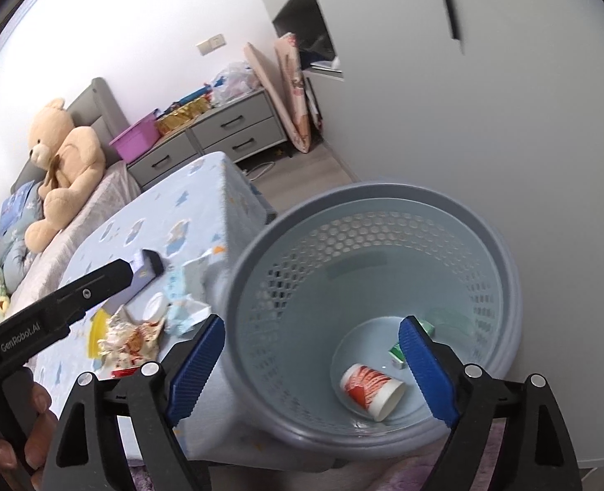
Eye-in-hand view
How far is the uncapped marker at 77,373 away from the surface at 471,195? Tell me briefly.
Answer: I don't see an uncapped marker.
Compute the depth of the surface at 420,87 in camera coordinates. Tell me briefly.
Answer: Roughly 0.323m from the viewpoint.
Work out how far the surface at 271,278 is from the camera's viewpoint. Tell me briefly.
Answer: Depth: 0.285m.
Locate a grey perforated waste basket and estimate the distance from the camera (meters).
Answer: 457,238, 0.220m
